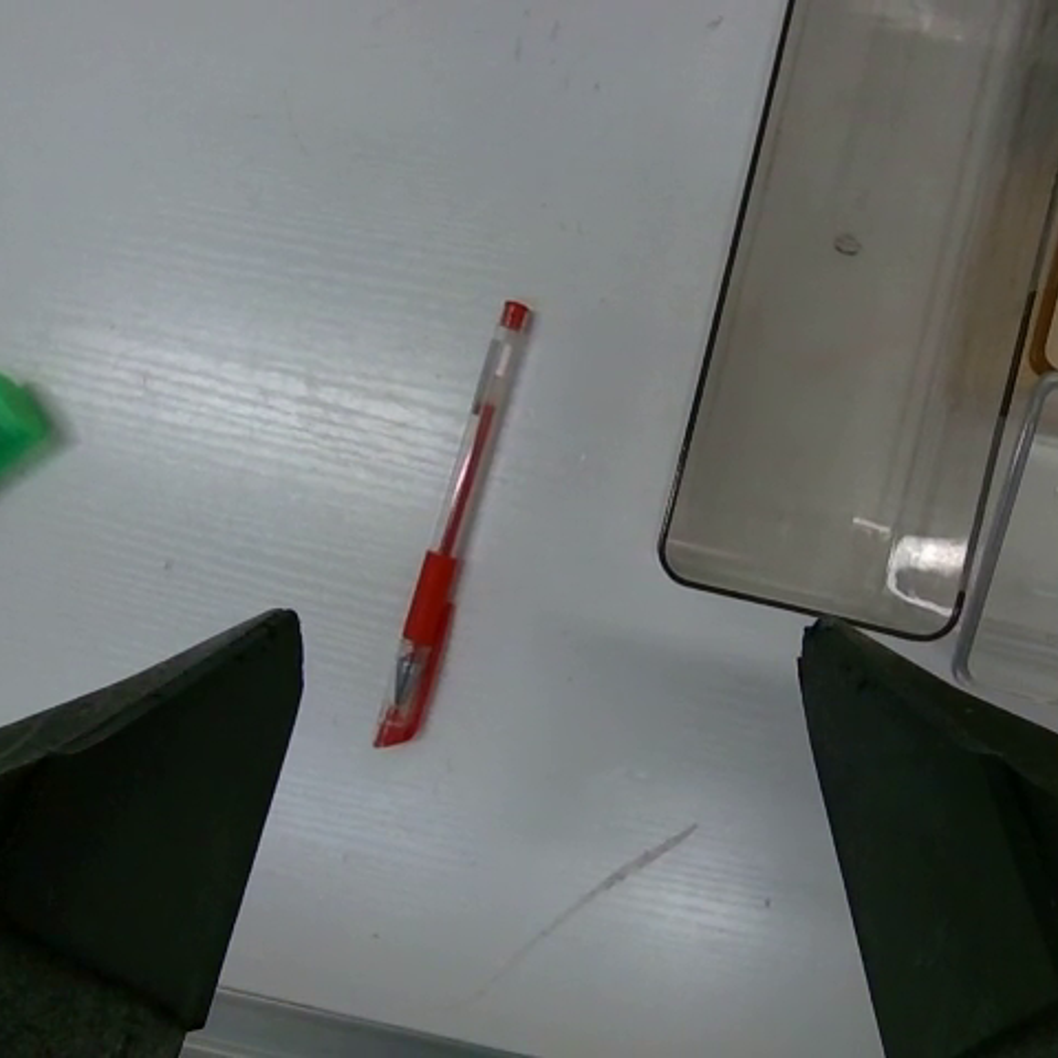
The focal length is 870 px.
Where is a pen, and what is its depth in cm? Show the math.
Position in the image: (433, 605)
Opposite edges: (396, 744), (511, 300)
Size in the image = √((511 - 396)² + (744 - 300)²) = 459 px
Physical size ≈ 14.8 cm
Depth = focal length × physical size / size in the image = 870 × 14.8 / 459 = 28.1 cm
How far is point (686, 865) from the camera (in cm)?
28.1
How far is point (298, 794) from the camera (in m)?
0.287
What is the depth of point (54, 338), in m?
0.289
